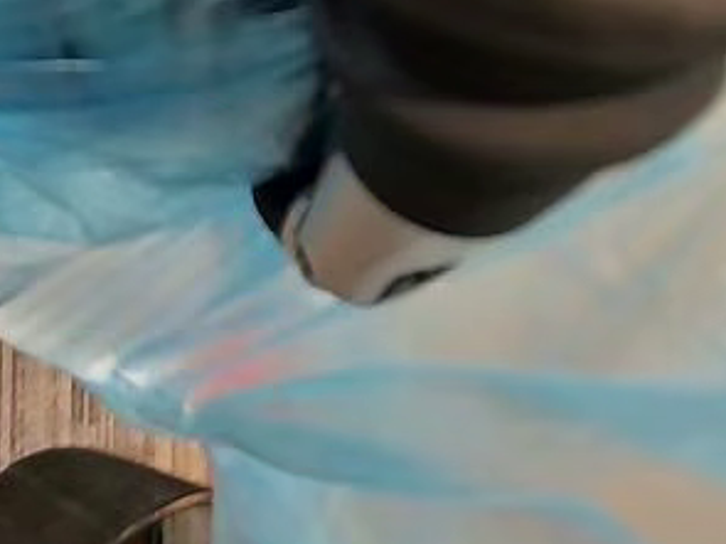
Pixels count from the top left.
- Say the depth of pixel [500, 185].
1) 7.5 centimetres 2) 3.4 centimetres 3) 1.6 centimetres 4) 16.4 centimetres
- 1)
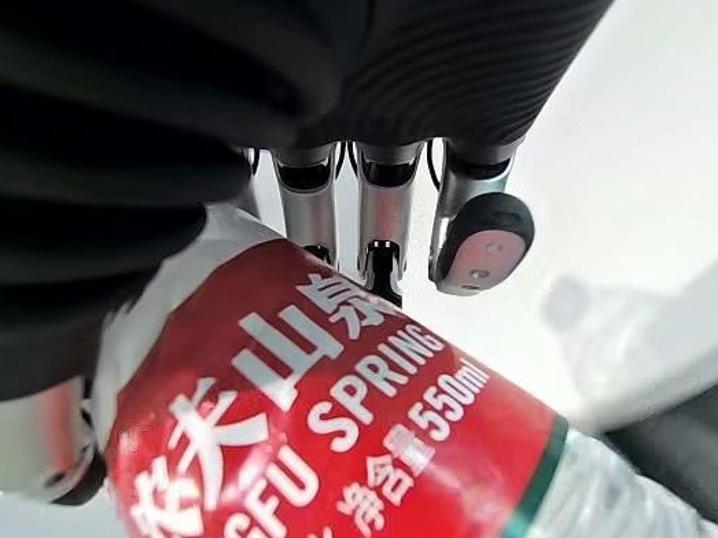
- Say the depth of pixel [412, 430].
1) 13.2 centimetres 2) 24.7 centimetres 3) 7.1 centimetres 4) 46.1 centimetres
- 3)
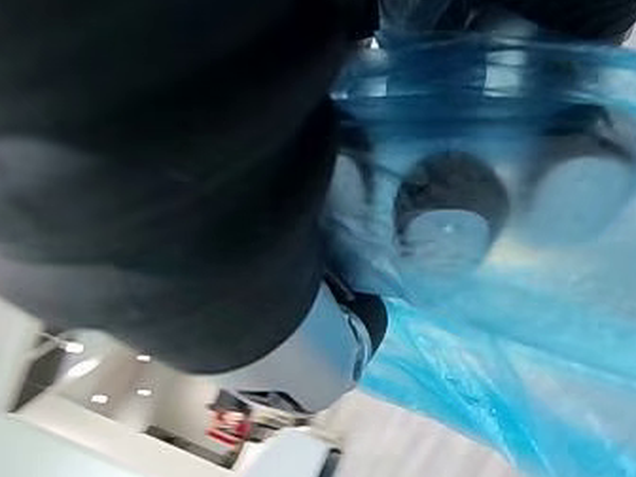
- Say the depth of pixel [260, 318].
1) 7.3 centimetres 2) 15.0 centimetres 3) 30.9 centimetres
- 1)
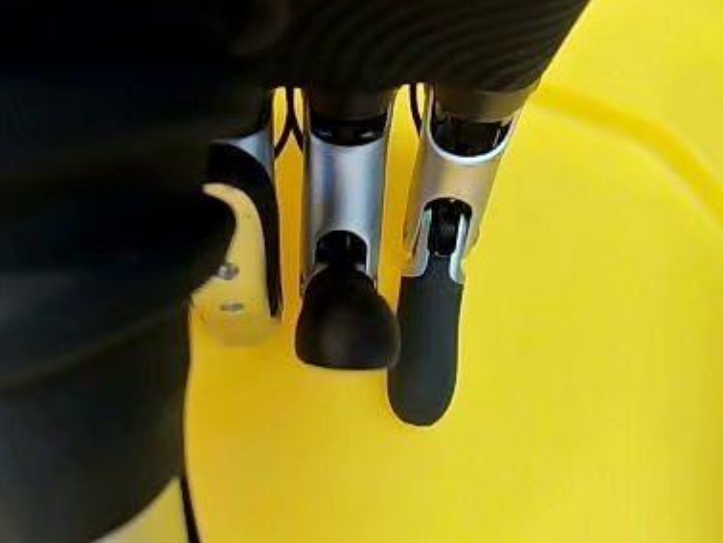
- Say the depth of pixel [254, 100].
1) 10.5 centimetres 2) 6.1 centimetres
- 2)
